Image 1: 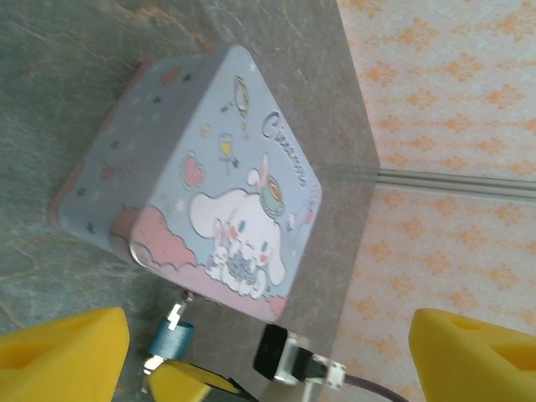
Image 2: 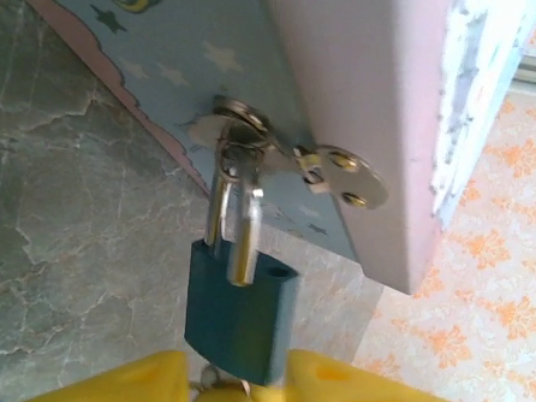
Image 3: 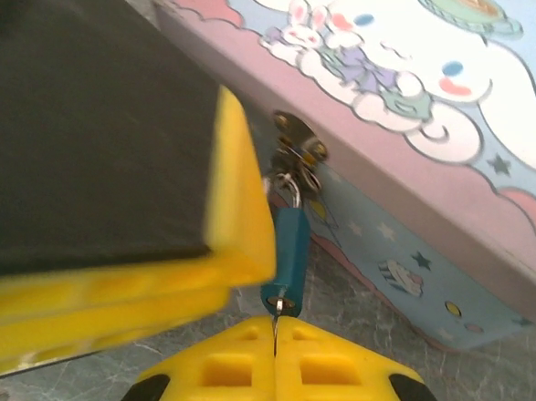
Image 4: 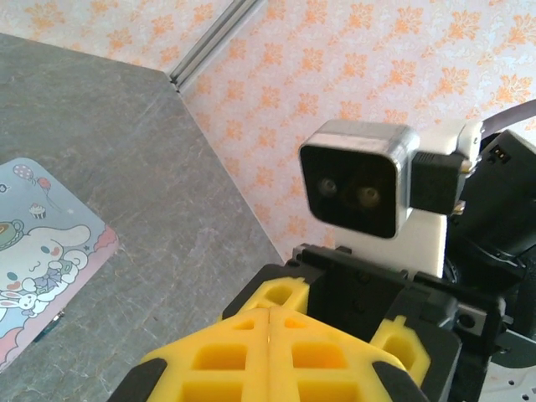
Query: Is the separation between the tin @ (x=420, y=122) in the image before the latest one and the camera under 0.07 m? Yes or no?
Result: No.
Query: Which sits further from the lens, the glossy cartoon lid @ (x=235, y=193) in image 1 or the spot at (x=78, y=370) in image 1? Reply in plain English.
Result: Of the spot at (x=78, y=370) in image 1 and the glossy cartoon lid @ (x=235, y=193) in image 1, the more distant from the viewpoint is the glossy cartoon lid @ (x=235, y=193) in image 1.
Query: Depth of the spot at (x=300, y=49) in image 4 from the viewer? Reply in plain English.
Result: Along the camera's viewing axis, the spot at (x=300, y=49) in image 4 is 0.720 m out.
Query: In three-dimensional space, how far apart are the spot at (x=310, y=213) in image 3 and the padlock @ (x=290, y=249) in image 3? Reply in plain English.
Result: The distance of the spot at (x=310, y=213) in image 3 from the padlock @ (x=290, y=249) in image 3 is about 0.037 m.
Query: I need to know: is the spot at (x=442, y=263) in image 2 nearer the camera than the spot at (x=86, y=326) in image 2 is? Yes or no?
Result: No.
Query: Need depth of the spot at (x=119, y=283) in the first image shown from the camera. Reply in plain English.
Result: The z-distance from the camera to the spot at (x=119, y=283) in the first image shown is 0.223 m.
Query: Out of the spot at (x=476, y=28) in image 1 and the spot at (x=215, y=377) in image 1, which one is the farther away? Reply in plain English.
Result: Of the spot at (x=476, y=28) in image 1 and the spot at (x=215, y=377) in image 1, the one with the larger depth is the spot at (x=476, y=28) in image 1.
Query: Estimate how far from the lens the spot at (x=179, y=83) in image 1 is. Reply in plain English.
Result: Looking through the camera, the spot at (x=179, y=83) in image 1 is about 0.179 m away.
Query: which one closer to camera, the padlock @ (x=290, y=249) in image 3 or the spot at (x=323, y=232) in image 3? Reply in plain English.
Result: Checking the padlock @ (x=290, y=249) in image 3 against the spot at (x=323, y=232) in image 3, the one with less depth is the padlock @ (x=290, y=249) in image 3.
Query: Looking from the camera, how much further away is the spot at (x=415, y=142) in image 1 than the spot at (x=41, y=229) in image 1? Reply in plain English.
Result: The distance from the camera to the spot at (x=415, y=142) in image 1 exceeds that to the spot at (x=41, y=229) in image 1 by 0.551 m.
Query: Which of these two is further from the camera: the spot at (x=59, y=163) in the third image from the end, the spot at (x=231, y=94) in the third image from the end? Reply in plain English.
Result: Comparing the spot at (x=231, y=94) in the third image from the end and the spot at (x=59, y=163) in the third image from the end, the more distant object is the spot at (x=59, y=163) in the third image from the end.
